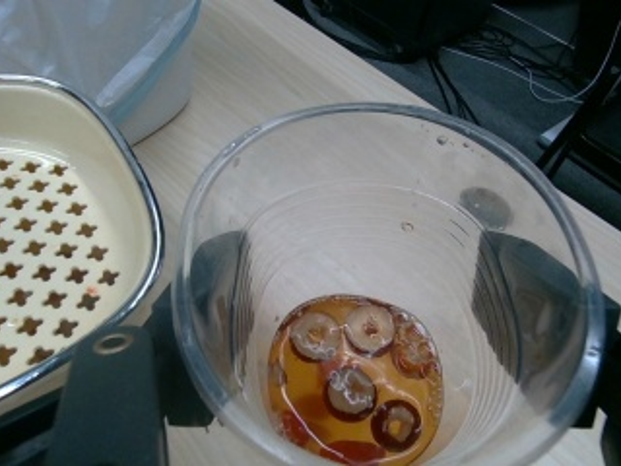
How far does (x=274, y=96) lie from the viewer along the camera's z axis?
41.4cm

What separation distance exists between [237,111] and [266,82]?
0.058 m

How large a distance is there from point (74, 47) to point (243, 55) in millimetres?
235

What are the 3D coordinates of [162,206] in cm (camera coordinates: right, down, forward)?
(-10.8, -1.9, 31.3)

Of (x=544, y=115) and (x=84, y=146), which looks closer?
(x=84, y=146)

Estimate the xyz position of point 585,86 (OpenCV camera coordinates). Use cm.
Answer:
(115.9, -61.8, 172.4)

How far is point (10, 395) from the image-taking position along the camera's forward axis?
87 millimetres

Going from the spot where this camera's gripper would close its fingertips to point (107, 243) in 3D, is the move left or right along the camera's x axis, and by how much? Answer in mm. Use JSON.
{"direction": "left", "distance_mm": 93}

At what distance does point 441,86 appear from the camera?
1.628 metres

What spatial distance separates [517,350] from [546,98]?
1949mm

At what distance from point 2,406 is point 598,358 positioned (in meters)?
0.113

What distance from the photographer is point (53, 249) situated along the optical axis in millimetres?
165

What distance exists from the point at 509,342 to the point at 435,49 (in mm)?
1897

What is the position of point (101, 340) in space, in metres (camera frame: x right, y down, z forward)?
(-0.033, 0.017, 0.069)

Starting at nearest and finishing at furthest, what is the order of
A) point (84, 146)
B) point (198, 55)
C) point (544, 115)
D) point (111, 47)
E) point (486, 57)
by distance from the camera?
point (84, 146), point (111, 47), point (198, 55), point (544, 115), point (486, 57)

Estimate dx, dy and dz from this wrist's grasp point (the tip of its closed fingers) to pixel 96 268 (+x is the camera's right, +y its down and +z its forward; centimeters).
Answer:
(-9.4, 0.7, 5.1)

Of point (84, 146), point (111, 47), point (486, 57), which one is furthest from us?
point (486, 57)

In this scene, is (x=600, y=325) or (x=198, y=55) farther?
(x=198, y=55)

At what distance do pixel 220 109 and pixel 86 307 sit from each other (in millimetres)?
273

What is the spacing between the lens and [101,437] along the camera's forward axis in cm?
5.1

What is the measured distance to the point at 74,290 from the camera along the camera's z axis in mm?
157

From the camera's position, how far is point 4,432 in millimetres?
63

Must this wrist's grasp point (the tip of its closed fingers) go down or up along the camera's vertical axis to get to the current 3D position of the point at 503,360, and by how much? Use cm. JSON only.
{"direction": "down", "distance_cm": 2.6}

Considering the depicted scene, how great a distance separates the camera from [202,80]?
16.17 inches

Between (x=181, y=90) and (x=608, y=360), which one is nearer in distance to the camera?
(x=608, y=360)

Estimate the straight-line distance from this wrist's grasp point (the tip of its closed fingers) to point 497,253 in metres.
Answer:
0.039

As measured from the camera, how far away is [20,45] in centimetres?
22.2
